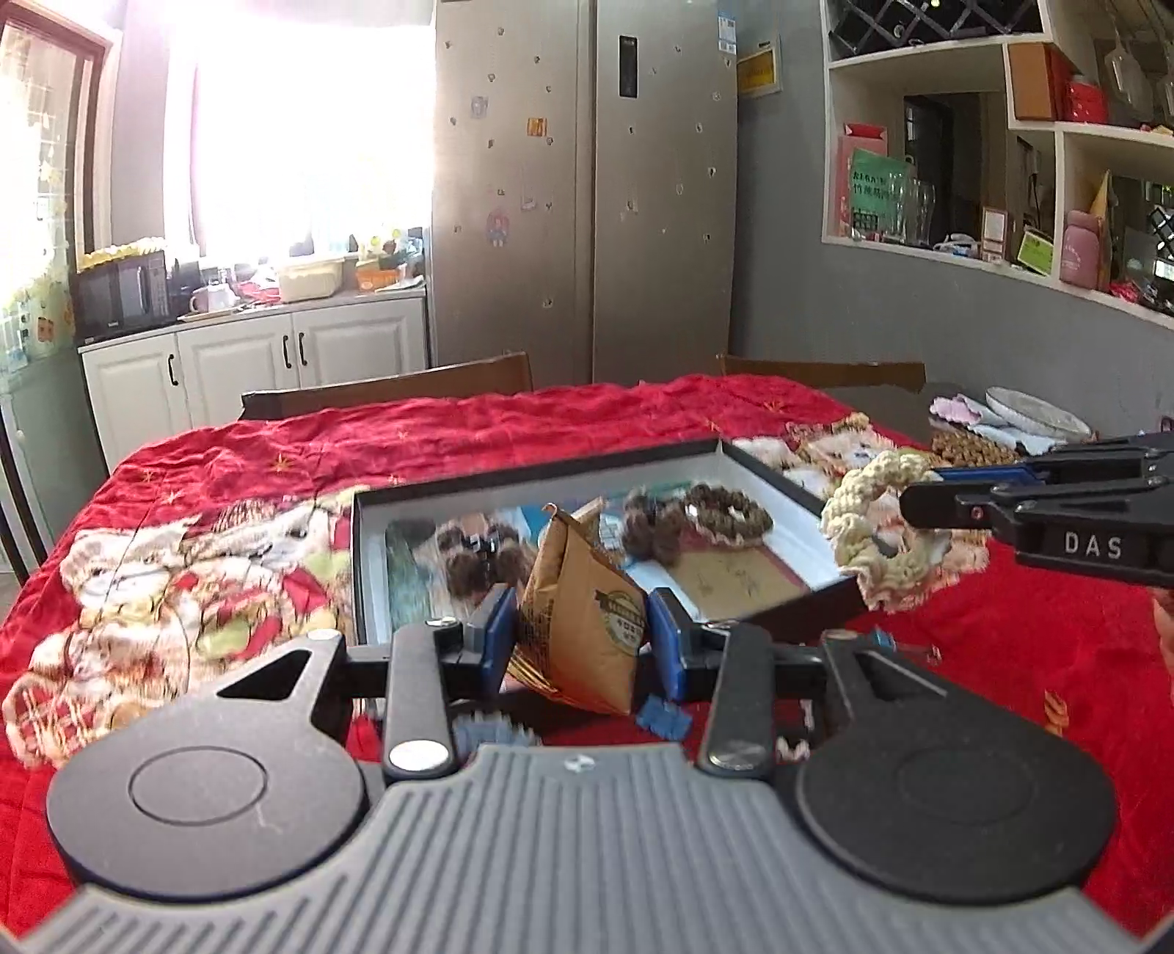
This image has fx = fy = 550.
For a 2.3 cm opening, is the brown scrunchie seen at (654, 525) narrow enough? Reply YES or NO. NO
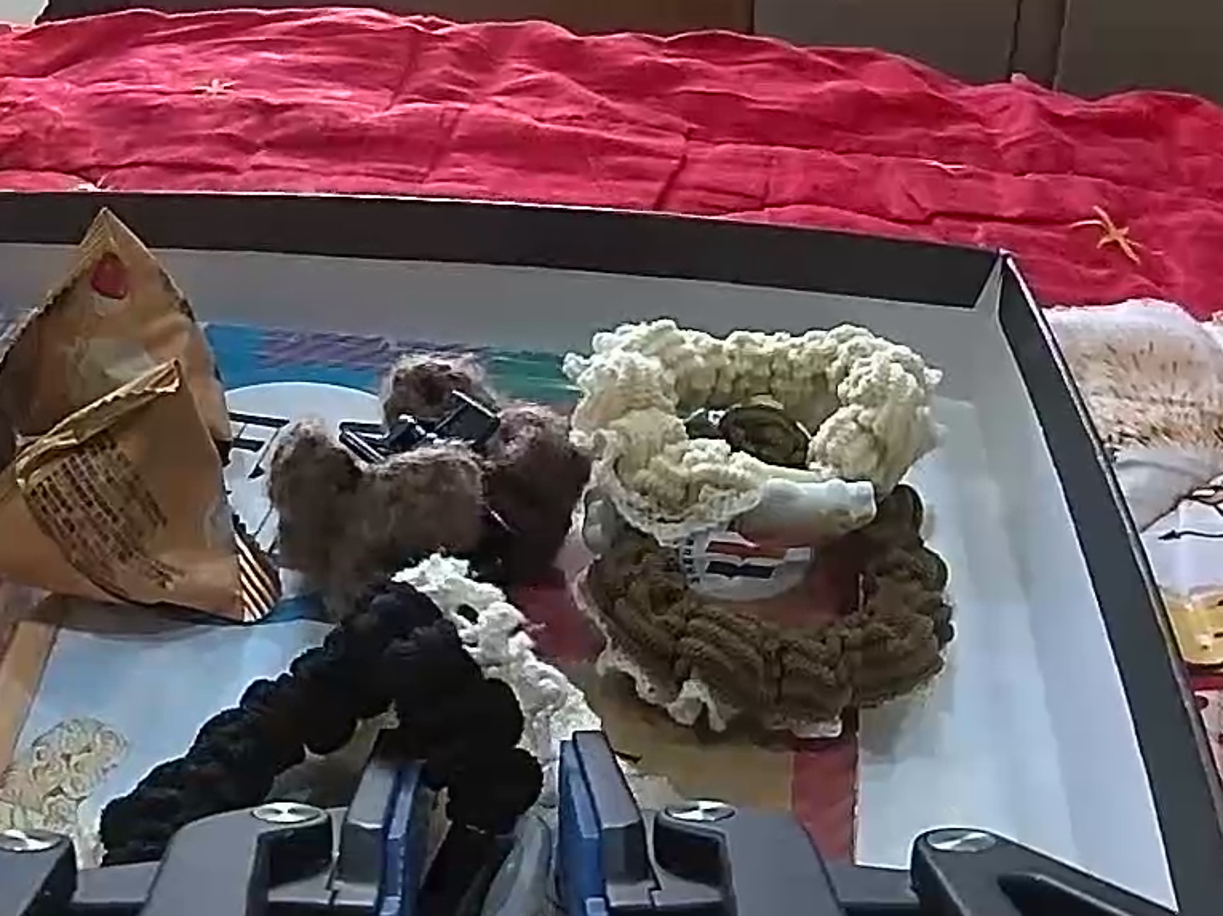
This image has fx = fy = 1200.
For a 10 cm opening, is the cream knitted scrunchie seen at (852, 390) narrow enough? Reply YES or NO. YES
